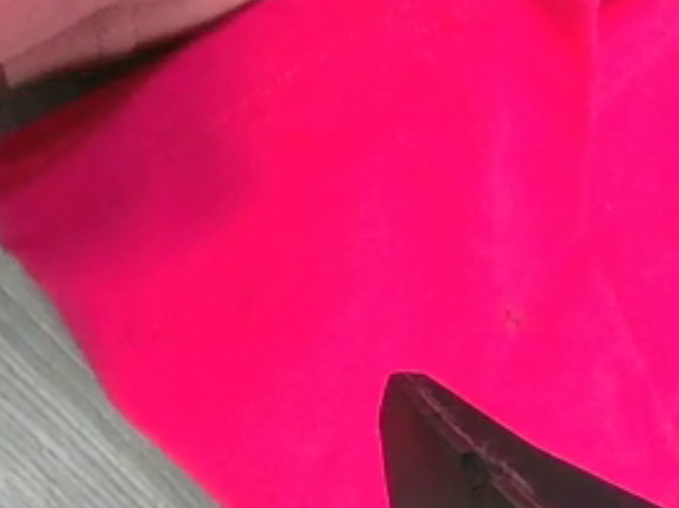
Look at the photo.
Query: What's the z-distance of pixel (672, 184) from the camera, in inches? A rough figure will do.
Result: The depth is 11 in.
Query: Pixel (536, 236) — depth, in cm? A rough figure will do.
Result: Looks like 22 cm.
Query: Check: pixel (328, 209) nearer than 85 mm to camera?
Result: No.
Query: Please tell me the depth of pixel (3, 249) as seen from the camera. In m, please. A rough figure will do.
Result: I'd estimate 0.17 m.
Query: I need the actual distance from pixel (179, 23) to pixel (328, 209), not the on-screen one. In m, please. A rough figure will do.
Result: Looks like 0.05 m.
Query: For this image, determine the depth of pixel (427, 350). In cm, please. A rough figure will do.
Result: Around 22 cm.
